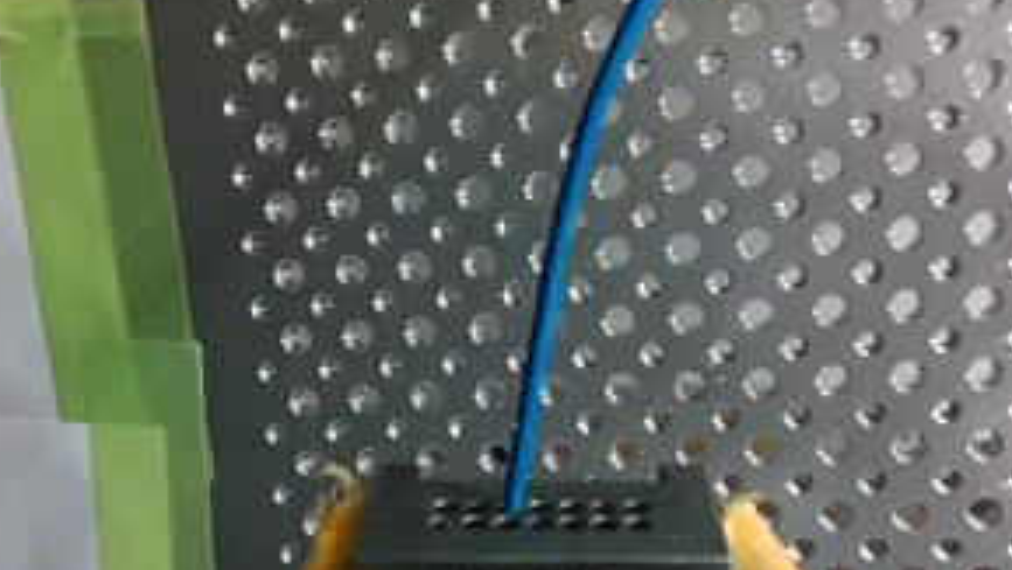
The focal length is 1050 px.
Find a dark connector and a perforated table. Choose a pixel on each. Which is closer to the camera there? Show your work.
Dark connector: at (544, 550), depth ≈ 12.2 cm
Perforated table: at (915, 298), depth ≈ 29.5 cm
Compare the depths: 12.2 < 29.5
Answer: dark connector
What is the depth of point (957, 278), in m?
0.290
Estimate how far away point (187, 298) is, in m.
0.330
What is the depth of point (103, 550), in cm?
35.3
